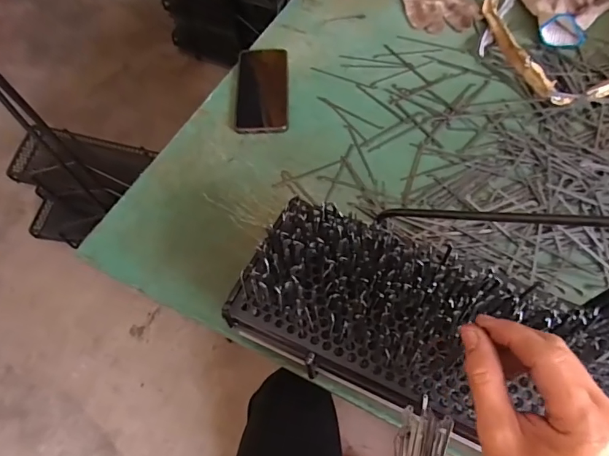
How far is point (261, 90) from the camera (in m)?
0.644
